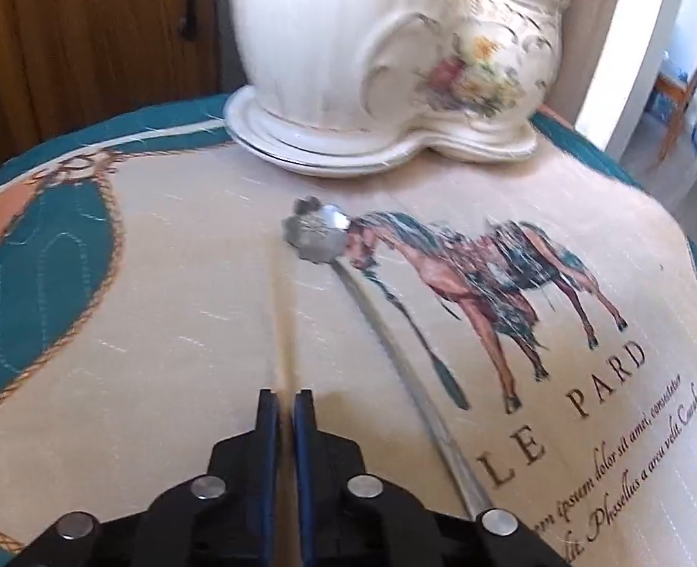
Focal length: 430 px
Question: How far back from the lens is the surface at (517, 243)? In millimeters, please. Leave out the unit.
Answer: 200

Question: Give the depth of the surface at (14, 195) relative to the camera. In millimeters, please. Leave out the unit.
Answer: 167

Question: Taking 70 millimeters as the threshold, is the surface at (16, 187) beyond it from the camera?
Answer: Yes

